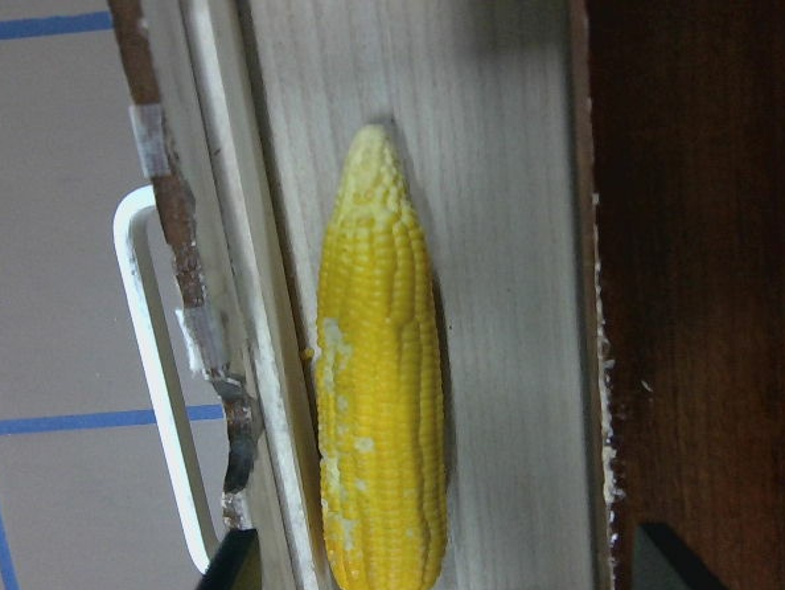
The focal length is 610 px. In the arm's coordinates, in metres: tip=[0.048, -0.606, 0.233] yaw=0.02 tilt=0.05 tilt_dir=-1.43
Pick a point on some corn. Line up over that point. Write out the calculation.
Corn: at (378, 369)
Where the gripper would land: (428, 445)
Offset right in the image ≈ -0.018 m
Offset up in the image ≈ 0.030 m
Image right, in the arm's axes = (cos(yaw), sin(yaw)) = (cos(0.02), sin(0.02)) = (1.000, 0.020)
Image up, in the arm's axes = (-sin(yaw), cos(yaw)) = (-0.020, 1.000)
Move = offset right × image right + offset up × image up = -0.018 × (1.000, 0.020) + 0.030 × (-0.020, 1.000) = (-0.019, 0.030) m
New position = tip + move = (0.048, -0.606) + (-0.019, 0.030) = (0.029, -0.576) m
Length of the move = √((-0.019)² + 0.030²) = 0.036 m
Lined up before the move (within 0.02 m)? 0.036 ≥ 0.02, so no
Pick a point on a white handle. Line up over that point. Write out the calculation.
White handle: at (136, 205)
Where the gripper would land: (428, 445)
Offset right in the image ≈ -0.106 m
Offset up in the image ≈ 0.090 m
Image right, in the arm's axes = (cos(yaw), sin(yaw)) = (cos(0.02), sin(0.02)) = (1.000, 0.020)
Image up, in the arm's axes = (-sin(yaw), cos(yaw)) = (-0.020, 1.000)
Move = offset right × image right + offset up × image up = -0.106 × (1.000, 0.020) + 0.090 × (-0.020, 1.000) = (-0.108, 0.088) m
New position = tip + move = (0.048, -0.606) + (-0.108, 0.088) = (-0.060, -0.518) m
Length of the move = √((-0.108)² + 0.088²) = 0.139 m
Lined up before the move (within 0.02 m)? 0.139 ≥ 0.02, so no
